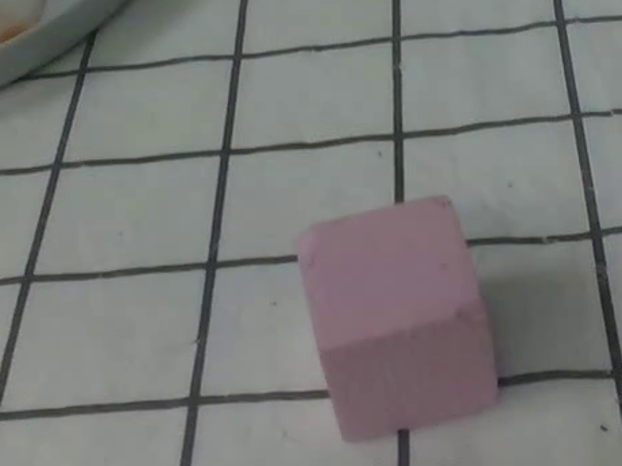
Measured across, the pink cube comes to 3.4 cm.
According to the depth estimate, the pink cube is 24.3 cm from the camera.
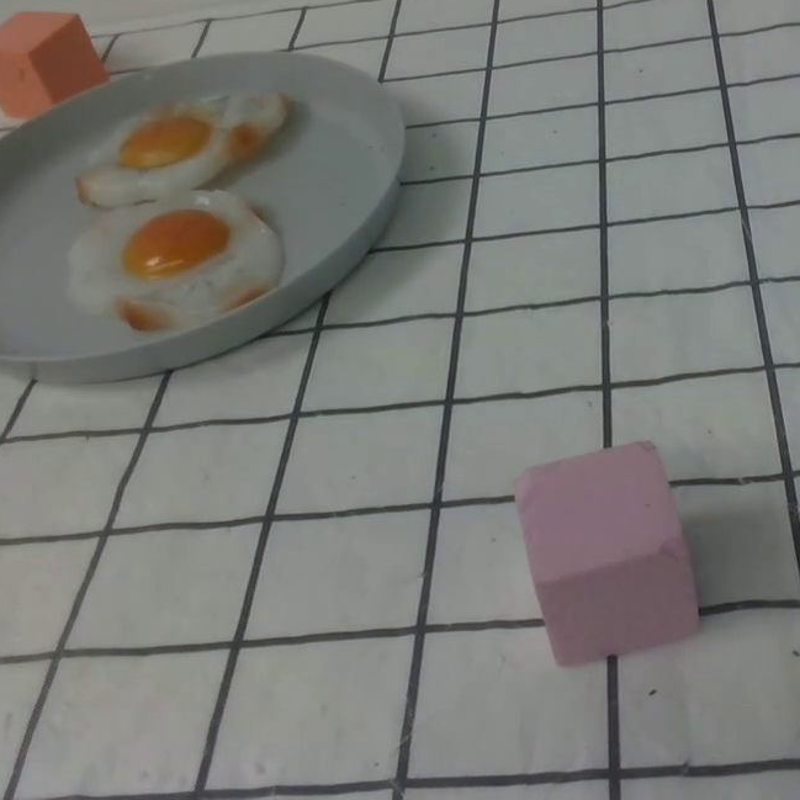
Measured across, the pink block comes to 3.4 cm.
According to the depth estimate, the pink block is 24.3 cm from the camera.
